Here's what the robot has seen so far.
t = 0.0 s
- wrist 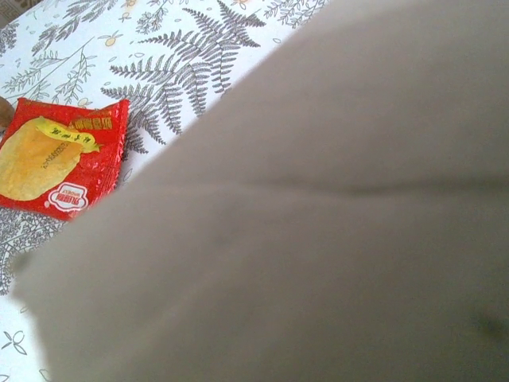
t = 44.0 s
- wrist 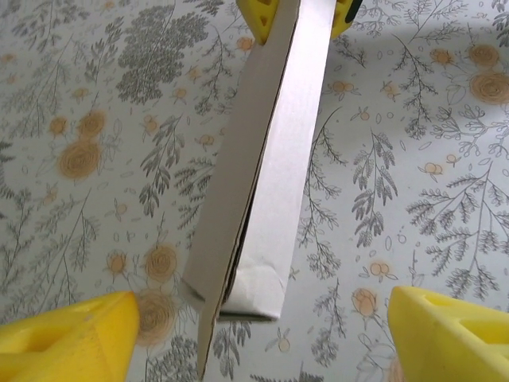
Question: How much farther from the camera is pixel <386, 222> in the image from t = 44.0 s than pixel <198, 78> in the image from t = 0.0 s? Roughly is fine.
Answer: 3 cm

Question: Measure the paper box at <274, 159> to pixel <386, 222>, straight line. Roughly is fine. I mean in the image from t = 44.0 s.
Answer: 15 cm

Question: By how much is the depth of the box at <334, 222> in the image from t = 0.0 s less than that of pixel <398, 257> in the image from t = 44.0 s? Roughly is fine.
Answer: 7 cm

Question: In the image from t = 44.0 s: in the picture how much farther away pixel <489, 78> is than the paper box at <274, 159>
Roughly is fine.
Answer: 16 cm

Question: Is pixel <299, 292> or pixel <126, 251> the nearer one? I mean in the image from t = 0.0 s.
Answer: Pixel <299, 292>

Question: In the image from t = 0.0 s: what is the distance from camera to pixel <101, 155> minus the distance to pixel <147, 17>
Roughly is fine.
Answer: -5 cm

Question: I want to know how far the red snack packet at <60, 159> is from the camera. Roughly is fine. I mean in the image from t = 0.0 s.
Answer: 19 cm

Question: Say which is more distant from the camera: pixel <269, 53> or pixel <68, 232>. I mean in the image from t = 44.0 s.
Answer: Pixel <68, 232>

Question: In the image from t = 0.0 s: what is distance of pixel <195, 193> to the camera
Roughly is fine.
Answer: 18 cm

